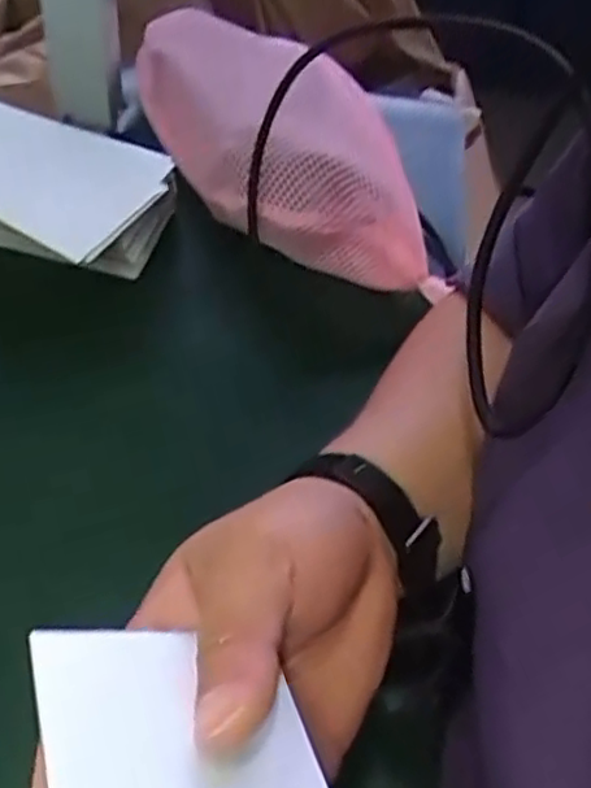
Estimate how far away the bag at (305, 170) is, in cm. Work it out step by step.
Edge pixels: (149, 25), (447, 291)
Actual span ≈ 25.6 cm
Span in the image = √((447 − 149)² + (291 − 25)²) = 399 px
Focal length ≈ 810 px
Distance = focal length × actual span ÷ span in the image = 810 × 25.6 ÷ 399 = 52.0 cm
